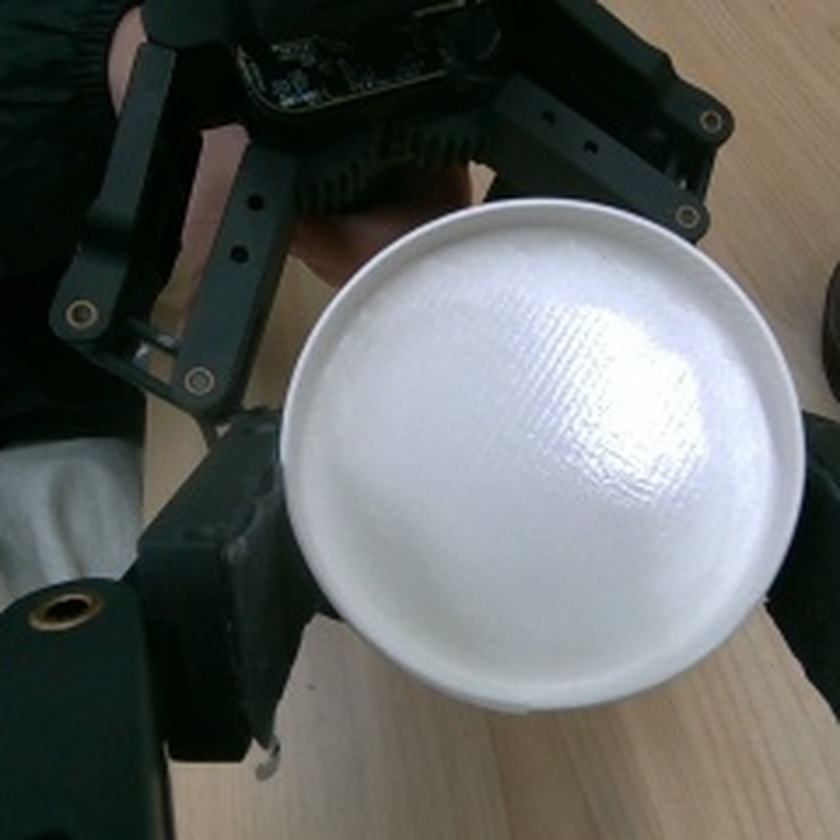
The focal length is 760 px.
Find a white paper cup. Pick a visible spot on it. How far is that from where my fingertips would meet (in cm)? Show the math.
Where the fingertips would meet: at (531, 463), depth ≈ 11.2 cm
White paper cup: at (540, 428), depth ≈ 8.4 cm
Forward = object depth - fingertip depth = 8.4 - 11.2 = -2.8 cm
Right of the fingertips ≈ -0.1 cm
Down from the fingertips ≈ -0.5 cm
Distance = √(forward² + right² + down²) = √((-2.8)² + (-0.1)² + (-0.5)²) = 2.8 cm
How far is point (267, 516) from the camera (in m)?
0.08
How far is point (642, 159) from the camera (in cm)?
15.6
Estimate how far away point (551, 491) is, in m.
0.08
